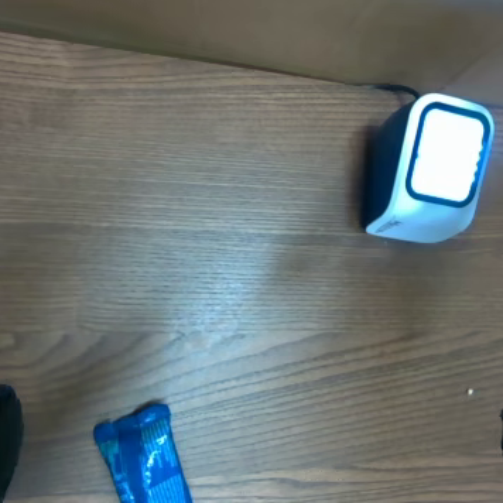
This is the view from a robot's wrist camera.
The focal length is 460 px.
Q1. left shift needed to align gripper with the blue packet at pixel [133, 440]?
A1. yep

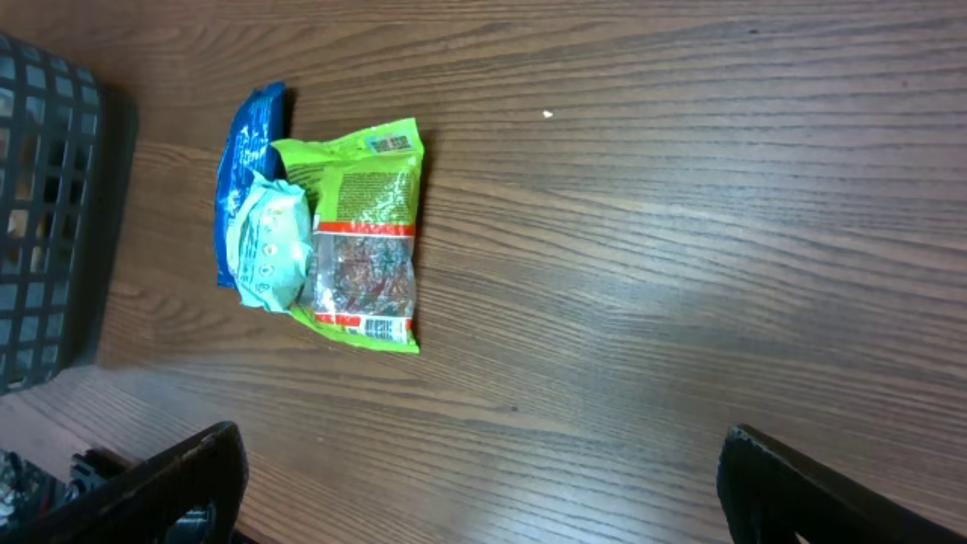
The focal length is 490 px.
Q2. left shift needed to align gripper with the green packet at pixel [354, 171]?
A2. yep

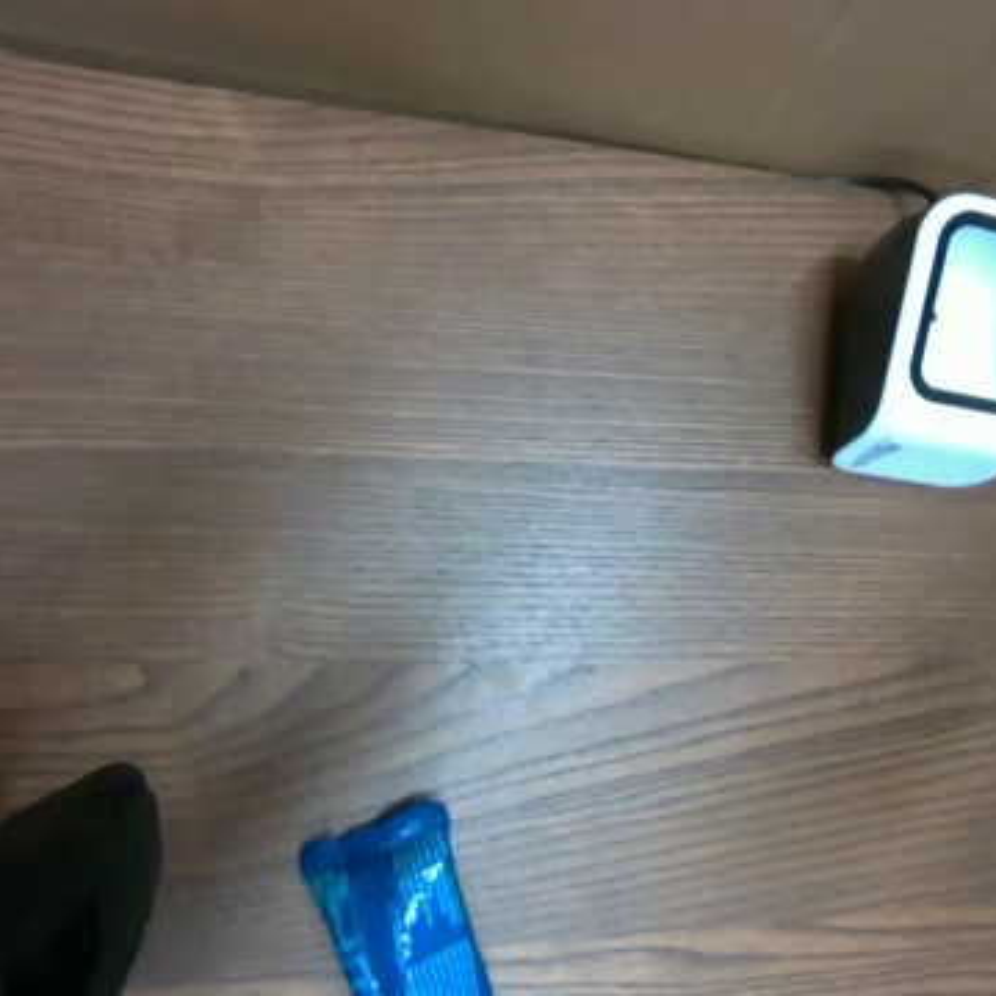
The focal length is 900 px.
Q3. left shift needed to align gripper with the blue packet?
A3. yep

